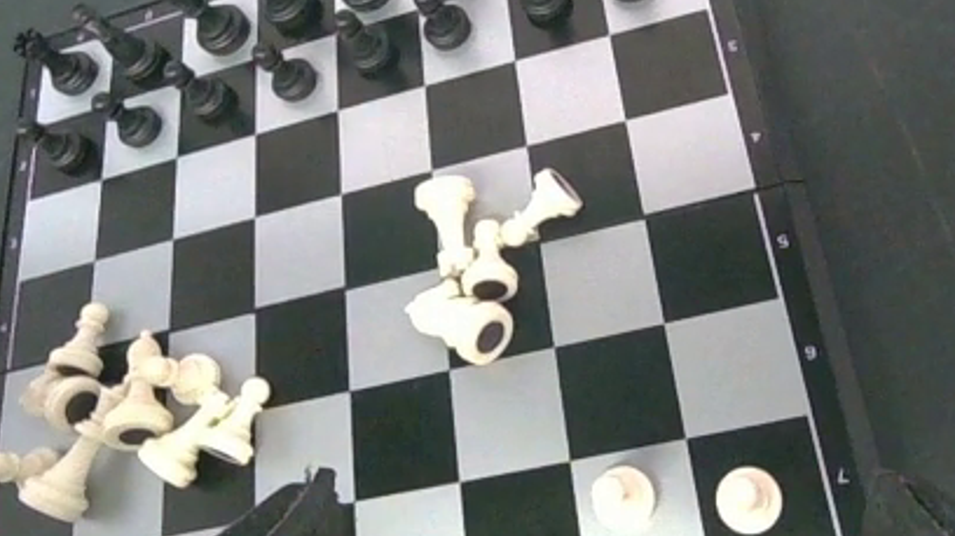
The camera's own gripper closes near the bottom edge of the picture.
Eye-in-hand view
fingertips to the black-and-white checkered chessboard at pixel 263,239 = 22.7 centimetres
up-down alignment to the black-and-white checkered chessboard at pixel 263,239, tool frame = 6.5 centimetres down
